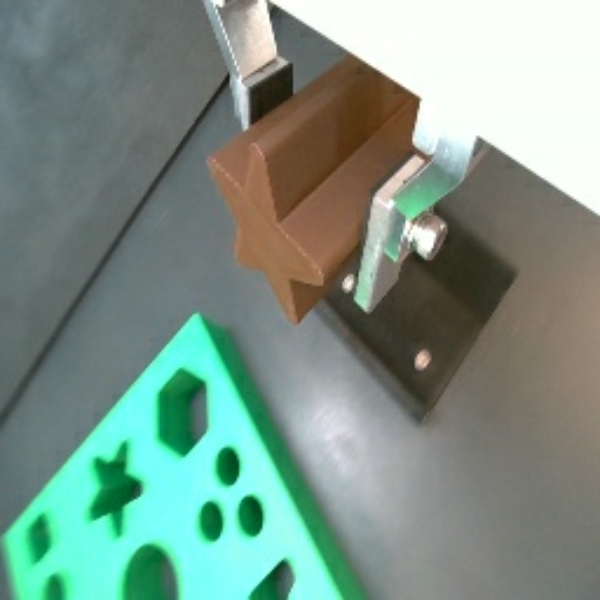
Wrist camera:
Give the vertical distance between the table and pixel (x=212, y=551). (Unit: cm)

5.0 cm

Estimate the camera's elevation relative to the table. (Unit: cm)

31.0 cm

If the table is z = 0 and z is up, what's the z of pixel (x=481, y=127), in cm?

24.1 cm

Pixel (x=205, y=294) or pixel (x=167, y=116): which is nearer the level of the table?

pixel (x=205, y=294)

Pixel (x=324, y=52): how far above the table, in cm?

0.0 cm

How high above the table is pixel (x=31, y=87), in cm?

10.1 cm

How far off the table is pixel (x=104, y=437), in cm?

4.9 cm

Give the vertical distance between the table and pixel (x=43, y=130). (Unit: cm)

8.3 cm

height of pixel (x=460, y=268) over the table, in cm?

2.1 cm

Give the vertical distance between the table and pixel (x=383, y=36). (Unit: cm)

24.4 cm

